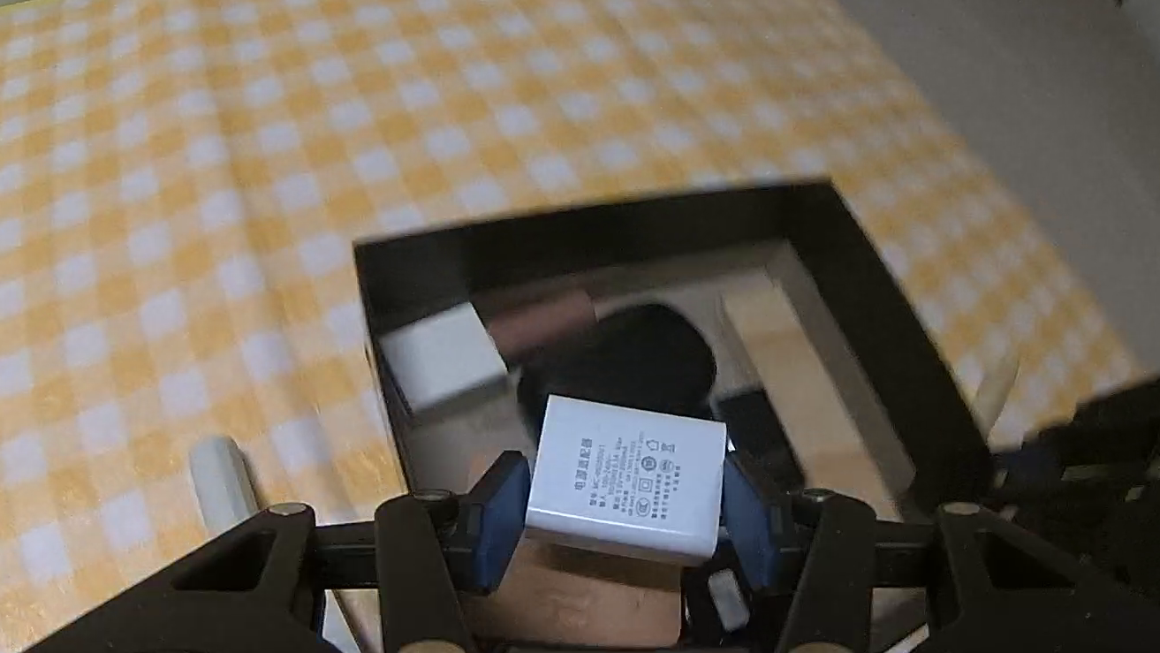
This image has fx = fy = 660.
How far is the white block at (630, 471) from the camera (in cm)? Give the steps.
Actual size ≈ 3.1 cm
Edge pixels: (617, 553), (640, 410)
Size in the image = √((640 − 617)² + (553 − 410)²) = 145 px
Depth = focal length × actual size / size in the image = 660 × 3.1 / 145 = 14.1 cm
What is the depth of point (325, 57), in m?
0.316
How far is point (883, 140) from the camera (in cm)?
41.4
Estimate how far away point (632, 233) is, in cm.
25.2
